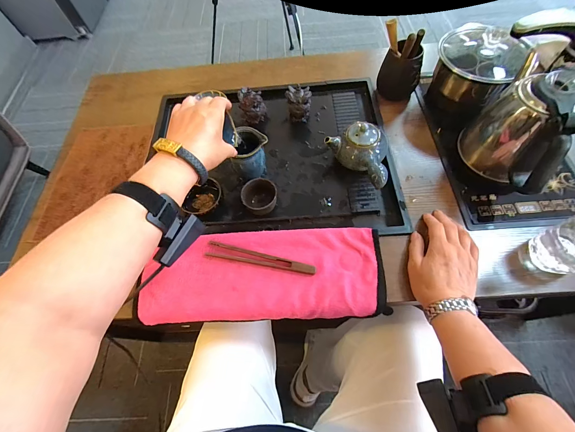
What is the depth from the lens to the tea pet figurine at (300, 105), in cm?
55.8
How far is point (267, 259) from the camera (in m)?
0.426
